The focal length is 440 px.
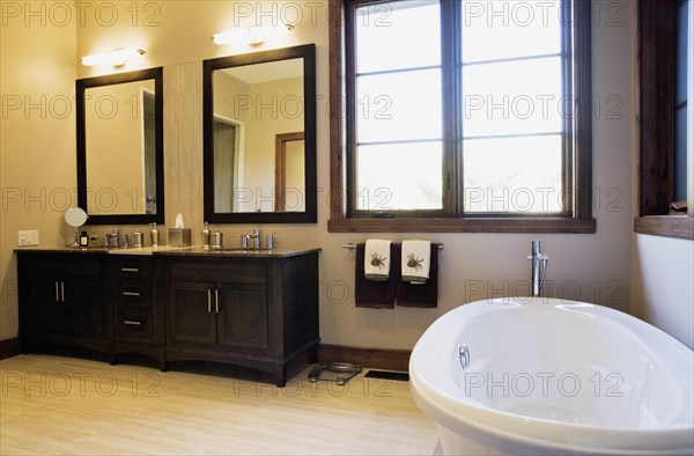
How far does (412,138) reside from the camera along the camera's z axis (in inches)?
110

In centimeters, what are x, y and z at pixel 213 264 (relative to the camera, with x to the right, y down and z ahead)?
(-79, 22, 261)

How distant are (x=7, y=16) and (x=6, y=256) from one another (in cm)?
167

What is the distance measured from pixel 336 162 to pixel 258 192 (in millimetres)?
602

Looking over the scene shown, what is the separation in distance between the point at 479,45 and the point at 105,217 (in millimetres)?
2995

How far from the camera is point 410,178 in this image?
110 inches

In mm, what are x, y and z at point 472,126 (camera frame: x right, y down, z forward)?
(760, -613, 2672)

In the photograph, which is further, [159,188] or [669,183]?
[159,188]

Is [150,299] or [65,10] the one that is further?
[65,10]

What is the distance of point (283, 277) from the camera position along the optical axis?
2486mm

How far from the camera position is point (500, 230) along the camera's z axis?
8.33 feet

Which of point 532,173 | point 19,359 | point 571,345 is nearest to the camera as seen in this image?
point 571,345

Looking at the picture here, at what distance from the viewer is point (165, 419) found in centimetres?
210

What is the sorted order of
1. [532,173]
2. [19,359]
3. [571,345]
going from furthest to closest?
[19,359] > [532,173] > [571,345]

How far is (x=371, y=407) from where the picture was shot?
87.9 inches

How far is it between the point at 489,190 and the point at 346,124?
1.00 metres

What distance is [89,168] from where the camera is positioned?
3527mm

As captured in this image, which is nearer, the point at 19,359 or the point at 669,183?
the point at 669,183

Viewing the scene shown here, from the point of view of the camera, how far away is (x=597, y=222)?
7.87ft

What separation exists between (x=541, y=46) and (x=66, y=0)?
11.8 feet

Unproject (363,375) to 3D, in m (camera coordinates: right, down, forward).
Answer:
(0.10, 0.90, 2.69)

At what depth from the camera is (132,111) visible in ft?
11.1

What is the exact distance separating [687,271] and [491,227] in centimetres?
104
